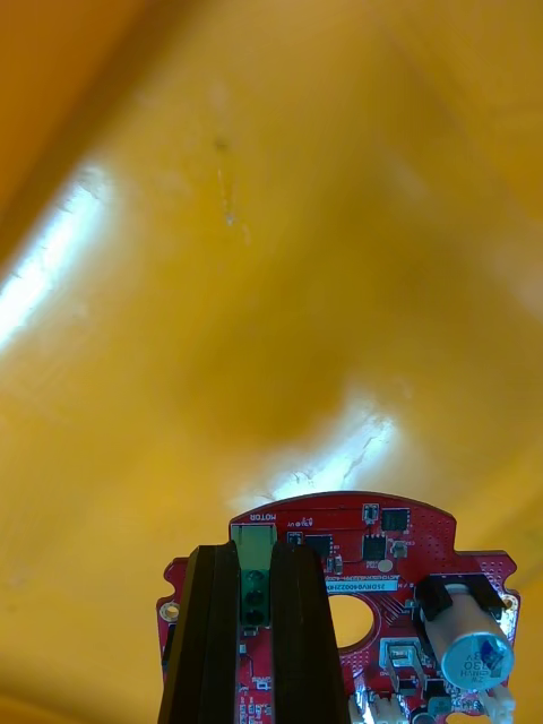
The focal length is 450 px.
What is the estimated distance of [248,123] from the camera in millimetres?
122

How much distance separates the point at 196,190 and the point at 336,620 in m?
0.196

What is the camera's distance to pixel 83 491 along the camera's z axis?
0.164 meters

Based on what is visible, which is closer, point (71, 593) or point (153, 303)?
point (153, 303)

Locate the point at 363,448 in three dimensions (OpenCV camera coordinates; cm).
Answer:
(3.9, 3.7, 17.0)

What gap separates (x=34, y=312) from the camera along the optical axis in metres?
0.136

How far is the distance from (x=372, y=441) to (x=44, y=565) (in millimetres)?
139

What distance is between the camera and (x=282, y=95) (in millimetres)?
120

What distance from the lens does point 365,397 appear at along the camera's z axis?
0.161 m

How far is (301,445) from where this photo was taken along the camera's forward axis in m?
0.166

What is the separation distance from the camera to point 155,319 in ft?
0.464

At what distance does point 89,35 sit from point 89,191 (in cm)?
3.8

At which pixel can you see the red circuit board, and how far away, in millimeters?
(372,543), 115 millimeters

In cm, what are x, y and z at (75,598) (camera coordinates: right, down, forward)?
(-7.8, 10.5, 18.6)

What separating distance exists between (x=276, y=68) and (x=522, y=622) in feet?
0.872

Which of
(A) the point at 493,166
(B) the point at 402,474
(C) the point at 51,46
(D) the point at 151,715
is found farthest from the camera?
(D) the point at 151,715

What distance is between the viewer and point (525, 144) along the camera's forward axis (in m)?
0.131

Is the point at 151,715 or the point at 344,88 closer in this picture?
the point at 344,88
